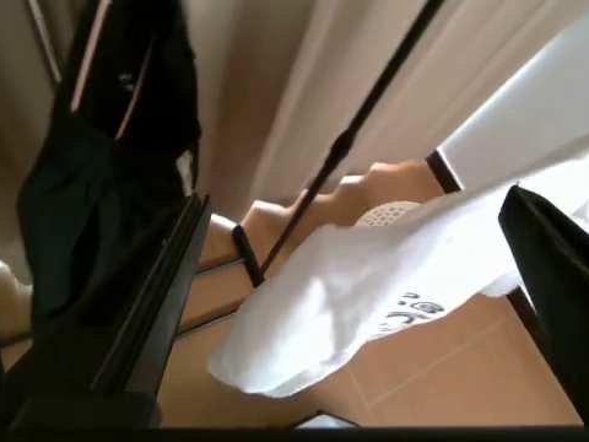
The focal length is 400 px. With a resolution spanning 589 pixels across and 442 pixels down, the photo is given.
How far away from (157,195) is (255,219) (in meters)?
1.055

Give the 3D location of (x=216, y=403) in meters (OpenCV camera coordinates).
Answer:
(-0.228, 0.543, 1.201)

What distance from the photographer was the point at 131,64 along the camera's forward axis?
0.412m

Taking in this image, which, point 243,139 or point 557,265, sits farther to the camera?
point 243,139

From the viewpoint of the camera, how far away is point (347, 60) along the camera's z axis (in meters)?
0.873

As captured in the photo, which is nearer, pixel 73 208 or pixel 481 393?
pixel 73 208

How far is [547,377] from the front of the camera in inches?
59.88

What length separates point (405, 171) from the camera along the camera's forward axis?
1.746 metres

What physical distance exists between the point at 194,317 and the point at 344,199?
2.346ft

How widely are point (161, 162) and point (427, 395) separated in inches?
52.09

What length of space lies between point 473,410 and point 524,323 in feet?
1.561

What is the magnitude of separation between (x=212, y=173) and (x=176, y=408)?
26.88 inches

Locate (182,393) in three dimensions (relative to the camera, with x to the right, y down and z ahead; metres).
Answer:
(-0.325, 0.505, 1.188)

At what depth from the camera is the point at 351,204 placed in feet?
5.205

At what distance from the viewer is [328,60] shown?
0.862 meters

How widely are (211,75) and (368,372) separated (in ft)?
3.518

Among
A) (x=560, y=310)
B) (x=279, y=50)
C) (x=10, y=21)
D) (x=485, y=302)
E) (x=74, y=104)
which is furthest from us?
(x=485, y=302)

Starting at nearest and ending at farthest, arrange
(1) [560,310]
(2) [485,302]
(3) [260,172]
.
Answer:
(1) [560,310], (3) [260,172], (2) [485,302]

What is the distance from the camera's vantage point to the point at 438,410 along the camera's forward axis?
1.358 metres

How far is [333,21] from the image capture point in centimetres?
75.9

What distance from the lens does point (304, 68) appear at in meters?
0.863

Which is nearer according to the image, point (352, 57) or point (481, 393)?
point (352, 57)

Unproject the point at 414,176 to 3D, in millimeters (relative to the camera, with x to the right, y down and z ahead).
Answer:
(540, -202, 1743)
